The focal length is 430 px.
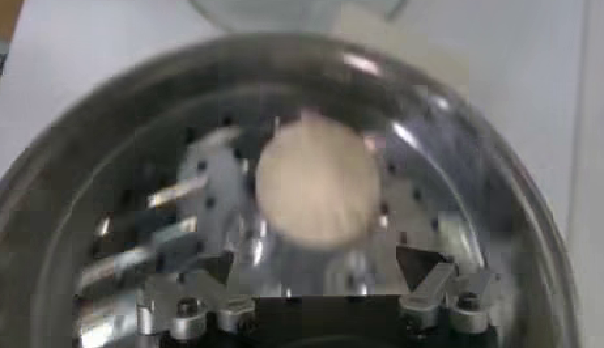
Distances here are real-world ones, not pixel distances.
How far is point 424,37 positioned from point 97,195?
1.216 ft

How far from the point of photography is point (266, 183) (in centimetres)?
25.6

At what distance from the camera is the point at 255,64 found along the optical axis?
0.234 metres

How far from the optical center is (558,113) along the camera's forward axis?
481mm

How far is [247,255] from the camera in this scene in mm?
271

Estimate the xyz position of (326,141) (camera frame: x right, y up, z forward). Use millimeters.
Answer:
(14, 19, 250)

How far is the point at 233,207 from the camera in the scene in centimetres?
27.3

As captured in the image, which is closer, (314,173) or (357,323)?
(357,323)

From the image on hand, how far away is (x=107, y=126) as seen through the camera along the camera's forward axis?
229 mm

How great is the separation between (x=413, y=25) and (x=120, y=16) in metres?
0.309

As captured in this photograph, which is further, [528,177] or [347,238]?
[347,238]

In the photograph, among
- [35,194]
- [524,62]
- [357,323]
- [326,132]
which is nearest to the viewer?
[357,323]

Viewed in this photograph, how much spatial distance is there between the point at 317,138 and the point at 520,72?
34.5cm

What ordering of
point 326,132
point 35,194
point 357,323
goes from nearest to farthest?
point 357,323
point 35,194
point 326,132

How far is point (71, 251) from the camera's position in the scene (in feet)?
0.847

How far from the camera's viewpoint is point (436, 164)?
268mm

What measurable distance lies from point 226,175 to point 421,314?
0.529 ft

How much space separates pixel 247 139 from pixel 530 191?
167 millimetres

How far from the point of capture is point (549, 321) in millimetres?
220

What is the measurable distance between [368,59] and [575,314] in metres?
0.166

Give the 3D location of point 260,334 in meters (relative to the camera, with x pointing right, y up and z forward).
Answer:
(-0.014, -0.055, 0.149)

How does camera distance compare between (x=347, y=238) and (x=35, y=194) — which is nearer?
(x=35, y=194)

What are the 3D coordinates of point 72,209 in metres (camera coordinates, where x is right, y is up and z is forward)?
(-0.138, -0.021, 0.258)
